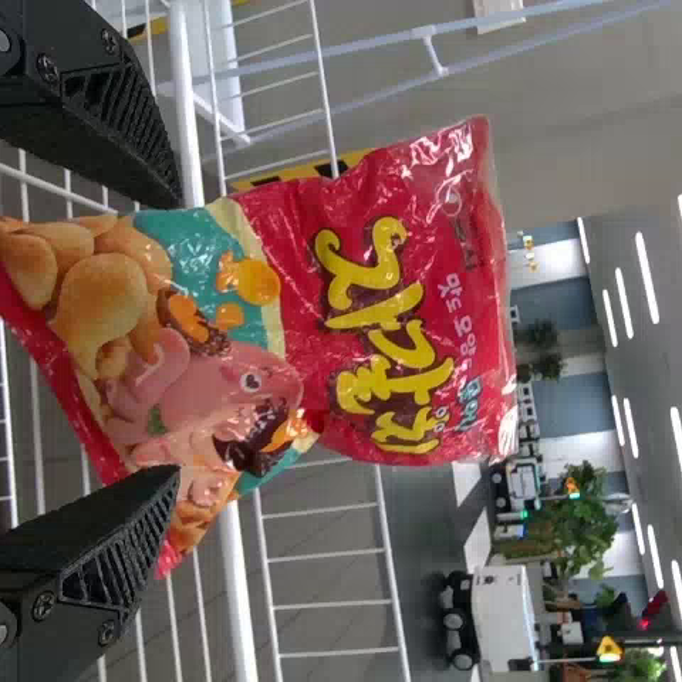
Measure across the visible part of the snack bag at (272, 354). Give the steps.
Physical span ≈ 19.6 cm
Edge pixels: (57, 396), (506, 310)
Span in the image = √((506 − 57)² + (396 − 310)²) = 457 px
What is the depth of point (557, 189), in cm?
170.7
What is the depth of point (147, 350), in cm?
20.8
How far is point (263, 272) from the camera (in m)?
0.233
